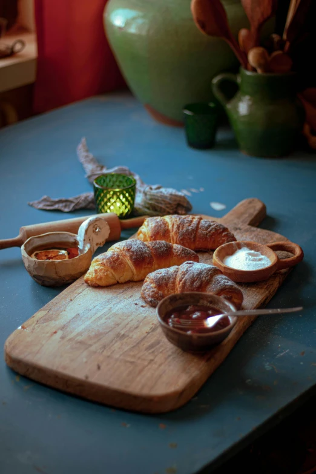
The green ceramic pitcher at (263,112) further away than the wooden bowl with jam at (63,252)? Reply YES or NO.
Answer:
YES
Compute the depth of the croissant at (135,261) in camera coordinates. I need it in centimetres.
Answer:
102.8 cm
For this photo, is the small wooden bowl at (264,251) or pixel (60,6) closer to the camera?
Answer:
The small wooden bowl at (264,251)
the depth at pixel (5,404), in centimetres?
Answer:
87.2 cm
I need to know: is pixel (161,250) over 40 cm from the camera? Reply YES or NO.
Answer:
YES
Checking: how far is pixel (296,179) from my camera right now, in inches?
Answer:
55.2 in
